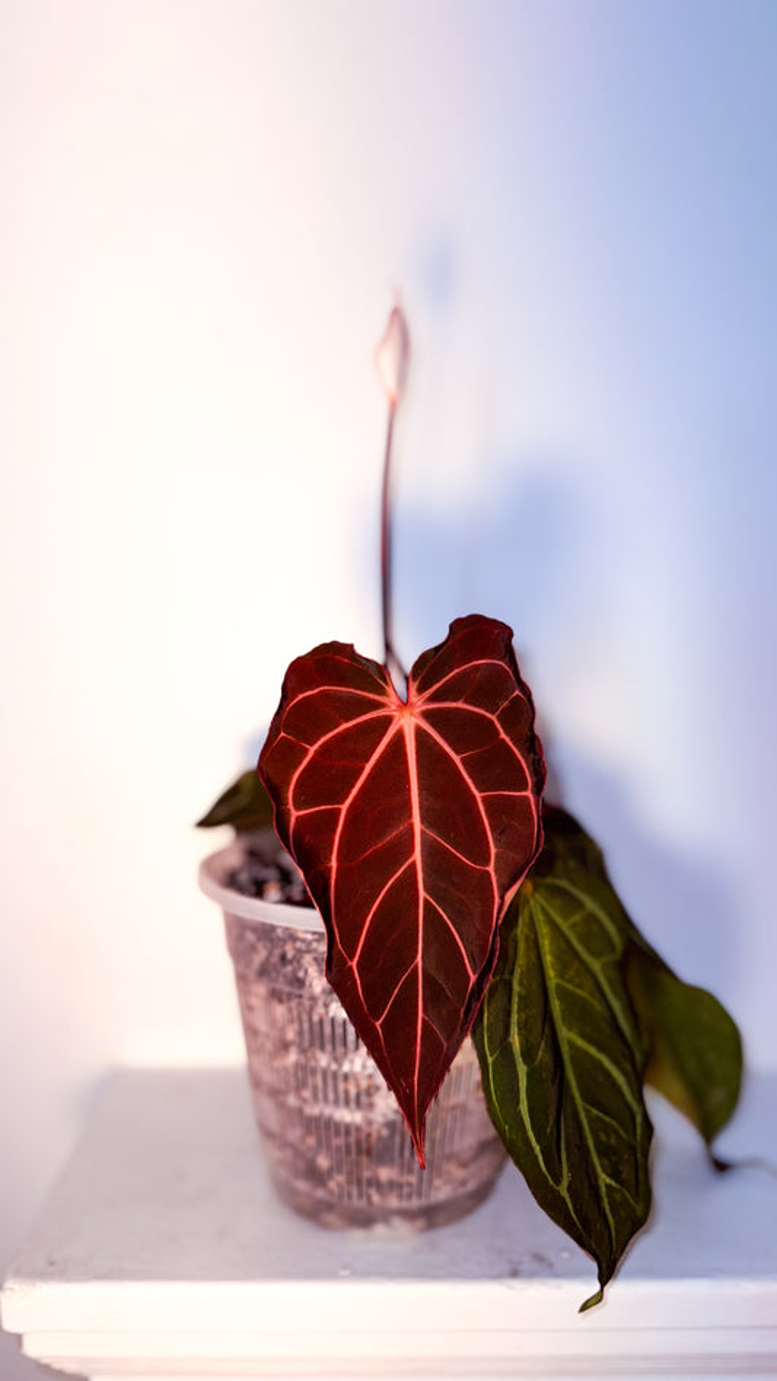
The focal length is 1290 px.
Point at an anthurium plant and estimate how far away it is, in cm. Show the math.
Location: (484, 912)
Edges: (382, 344), (637, 1225)
Span in pixels = √((637 - 382)² + (1225 - 344)²) = 917 px
True span ≈ 28.1 cm
Distance = focal length · true span / span in pixels = 1290 · 28.1 / 917 = 39.5 cm
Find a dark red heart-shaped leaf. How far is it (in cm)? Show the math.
Location: (408, 833)
Edges: (422, 1161), (452, 624)
Span in pixels = √((452 - 422)² + (1161 - 624)²) = 538 px
True span ≈ 16.1 cm
Distance = focal length · true span / span in pixels = 1290 · 16.1 / 538 = 38.6 cm
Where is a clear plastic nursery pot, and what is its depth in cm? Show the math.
Location: (340, 1084)
Edges: (200, 868), (433, 1224)
Span in pixels = √((433 - 200)² + (1224 - 868)²) = 425 px
True span ≈ 15.2 cm
Distance = focal length · true span / span in pixels = 1290 · 15.2 / 425 = 46.1 cm
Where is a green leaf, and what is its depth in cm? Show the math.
Location: (570, 1052)
Edges: (548, 812), (596, 1301)
Span in pixels = √((596 - 548)² + (1301 - 812)²) = 491 px
True span ≈ 16.1 cm
Distance = focal length · true span / span in pixels = 1290 · 16.1 / 491 = 42.3 cm
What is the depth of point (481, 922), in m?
0.377
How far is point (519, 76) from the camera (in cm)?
54.4
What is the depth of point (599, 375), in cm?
56.2
